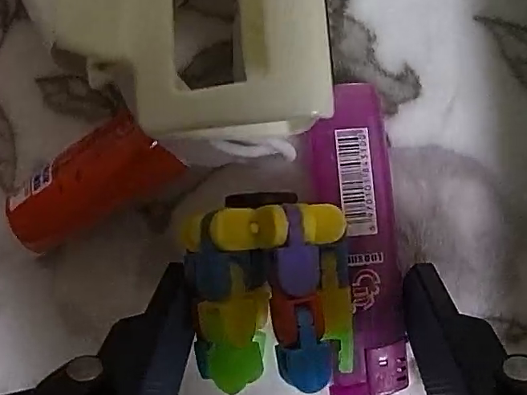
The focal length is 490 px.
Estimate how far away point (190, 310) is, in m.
0.104
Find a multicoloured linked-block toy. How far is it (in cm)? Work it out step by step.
Position in the image: (256, 258)
Opposite edges: (196, 300), (349, 289)
Size in the image = √((349 - 196)² + (300 - 289)²) = 153 px
True size ≈ 3.4 cm
Depth = focal length · true size / size in the image = 490 · 3.4 / 153 = 10.9 cm
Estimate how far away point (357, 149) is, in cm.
12.1
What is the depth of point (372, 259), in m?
0.117
